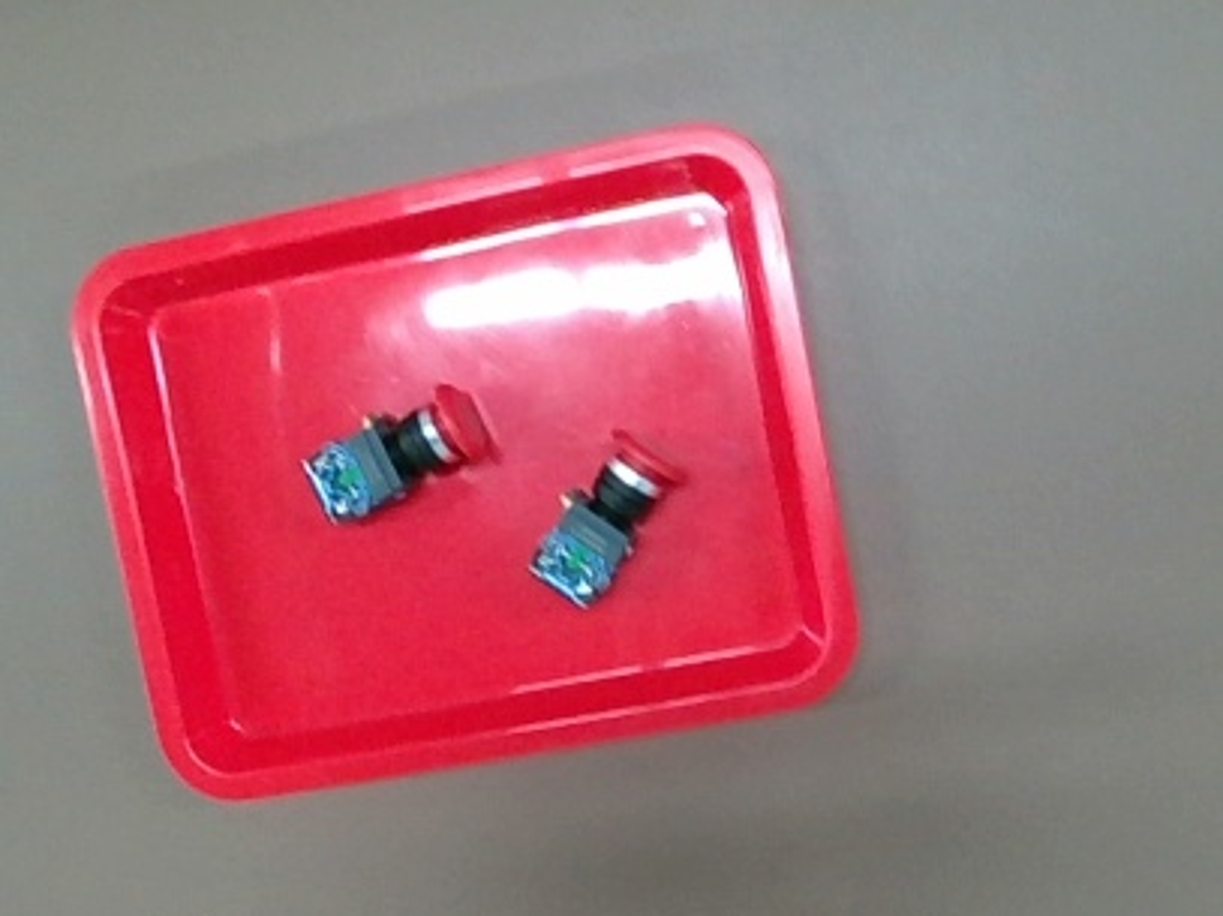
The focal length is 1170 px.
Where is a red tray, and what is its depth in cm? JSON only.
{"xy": [602, 289], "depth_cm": 54.7}
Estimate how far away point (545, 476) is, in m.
0.556
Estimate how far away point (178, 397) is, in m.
0.570
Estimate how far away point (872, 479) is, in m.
0.543
